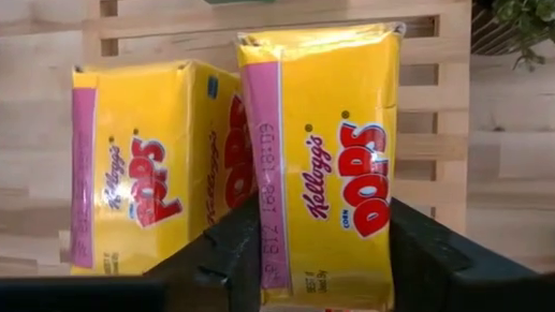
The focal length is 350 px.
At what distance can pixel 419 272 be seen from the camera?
0.229 ft

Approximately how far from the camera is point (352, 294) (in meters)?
0.082

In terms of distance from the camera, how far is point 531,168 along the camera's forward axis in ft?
1.060

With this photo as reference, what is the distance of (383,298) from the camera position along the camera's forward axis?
0.082 meters

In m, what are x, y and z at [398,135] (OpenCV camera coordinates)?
(0.069, -0.012, 0.196)

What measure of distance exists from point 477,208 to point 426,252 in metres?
0.323

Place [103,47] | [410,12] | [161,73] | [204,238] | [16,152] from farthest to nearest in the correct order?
[16,152] > [103,47] > [410,12] > [161,73] > [204,238]

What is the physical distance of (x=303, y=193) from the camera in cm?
7.9

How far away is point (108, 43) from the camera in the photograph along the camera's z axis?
243 mm

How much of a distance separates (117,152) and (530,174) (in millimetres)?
364

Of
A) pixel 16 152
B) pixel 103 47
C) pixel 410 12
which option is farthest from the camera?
pixel 16 152

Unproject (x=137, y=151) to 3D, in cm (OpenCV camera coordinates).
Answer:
(-3.9, -0.1, 10.0)

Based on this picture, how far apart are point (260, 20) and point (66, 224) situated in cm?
42.3

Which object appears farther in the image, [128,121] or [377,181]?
[128,121]

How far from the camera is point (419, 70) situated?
0.629 feet

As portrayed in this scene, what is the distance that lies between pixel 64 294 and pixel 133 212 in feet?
0.221

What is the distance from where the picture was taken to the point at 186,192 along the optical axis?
0.100m

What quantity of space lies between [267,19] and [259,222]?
0.529 feet

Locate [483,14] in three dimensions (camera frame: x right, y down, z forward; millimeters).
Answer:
(141, -97, 228)

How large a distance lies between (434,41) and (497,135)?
0.641 ft

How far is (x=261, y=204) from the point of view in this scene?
8.3 centimetres

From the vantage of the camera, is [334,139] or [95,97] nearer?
[334,139]

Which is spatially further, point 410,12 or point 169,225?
point 410,12
